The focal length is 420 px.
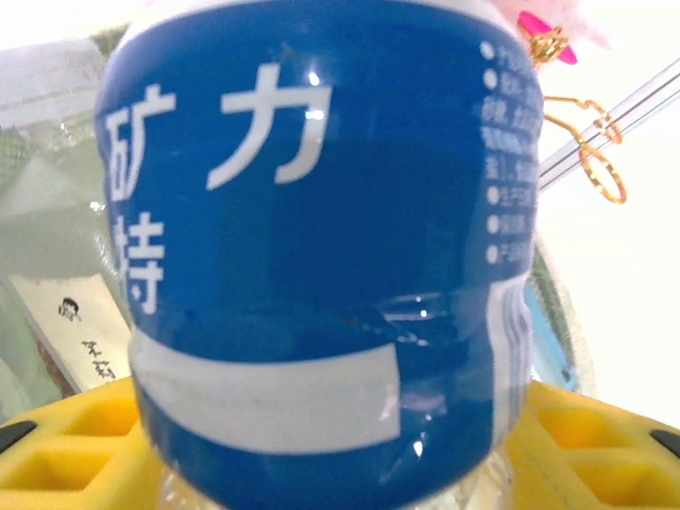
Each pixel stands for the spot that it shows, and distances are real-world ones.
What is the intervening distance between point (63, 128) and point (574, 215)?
0.743 m

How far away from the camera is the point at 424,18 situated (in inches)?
2.18

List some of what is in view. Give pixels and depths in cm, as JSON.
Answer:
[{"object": "blue label", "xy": [319, 244], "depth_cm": 5.4}]

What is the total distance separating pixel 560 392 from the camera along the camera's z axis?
0.075 metres

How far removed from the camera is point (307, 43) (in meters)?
0.053

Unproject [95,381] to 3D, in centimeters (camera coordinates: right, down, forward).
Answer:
(-6.3, 3.3, 10.7)

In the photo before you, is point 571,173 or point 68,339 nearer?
point 68,339

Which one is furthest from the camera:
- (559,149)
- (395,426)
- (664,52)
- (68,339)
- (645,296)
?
(559,149)

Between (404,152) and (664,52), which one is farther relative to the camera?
(664,52)

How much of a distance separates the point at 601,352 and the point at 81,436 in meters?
0.742

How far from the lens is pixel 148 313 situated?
6.2 centimetres

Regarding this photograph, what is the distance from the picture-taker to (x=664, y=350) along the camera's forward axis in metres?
0.570

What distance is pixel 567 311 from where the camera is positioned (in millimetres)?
225

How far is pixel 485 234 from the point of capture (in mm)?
63

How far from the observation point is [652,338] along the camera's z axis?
1.908 ft

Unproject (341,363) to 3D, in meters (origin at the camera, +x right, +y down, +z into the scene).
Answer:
(0.000, 0.015, 0.055)

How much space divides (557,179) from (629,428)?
0.748m

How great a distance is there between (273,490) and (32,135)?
0.413 feet
